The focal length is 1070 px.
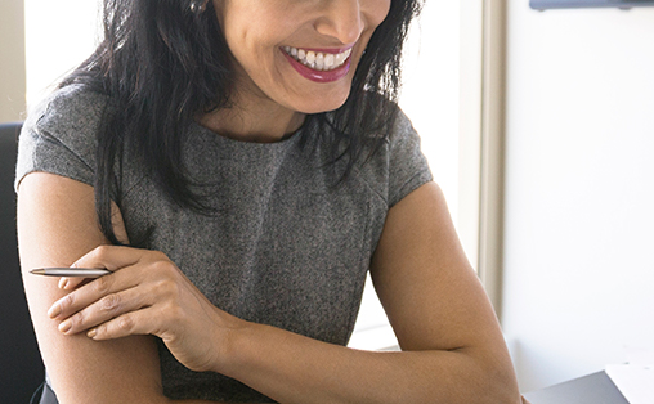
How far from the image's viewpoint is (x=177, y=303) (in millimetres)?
1056

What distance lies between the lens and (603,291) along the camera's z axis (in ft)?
9.26

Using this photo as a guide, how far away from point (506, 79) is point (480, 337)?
179 cm

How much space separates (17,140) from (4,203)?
9 cm

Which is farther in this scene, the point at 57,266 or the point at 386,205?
the point at 386,205

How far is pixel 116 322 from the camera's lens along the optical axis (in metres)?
1.04

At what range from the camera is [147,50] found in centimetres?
127

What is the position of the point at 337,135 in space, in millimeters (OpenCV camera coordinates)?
(13, -86, 1406)

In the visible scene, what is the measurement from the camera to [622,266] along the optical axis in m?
2.77

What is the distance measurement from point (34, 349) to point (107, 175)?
312 mm

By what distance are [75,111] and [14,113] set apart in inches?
35.7

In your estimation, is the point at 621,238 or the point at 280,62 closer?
the point at 280,62

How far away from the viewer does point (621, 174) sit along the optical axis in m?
2.74

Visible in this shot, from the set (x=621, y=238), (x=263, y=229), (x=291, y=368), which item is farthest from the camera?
(x=621, y=238)

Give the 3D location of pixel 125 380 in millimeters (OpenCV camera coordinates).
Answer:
(-205, 182, 1079)

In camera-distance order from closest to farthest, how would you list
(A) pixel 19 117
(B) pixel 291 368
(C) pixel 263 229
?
(B) pixel 291 368 < (C) pixel 263 229 < (A) pixel 19 117

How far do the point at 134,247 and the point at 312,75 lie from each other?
0.96 feet

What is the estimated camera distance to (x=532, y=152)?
2925 millimetres

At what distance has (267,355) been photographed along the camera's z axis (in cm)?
111

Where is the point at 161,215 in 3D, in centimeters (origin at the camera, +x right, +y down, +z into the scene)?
(-20, 2, 125)

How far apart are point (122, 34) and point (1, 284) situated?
0.36 metres

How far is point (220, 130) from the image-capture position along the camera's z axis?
1350mm

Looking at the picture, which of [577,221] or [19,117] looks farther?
[577,221]
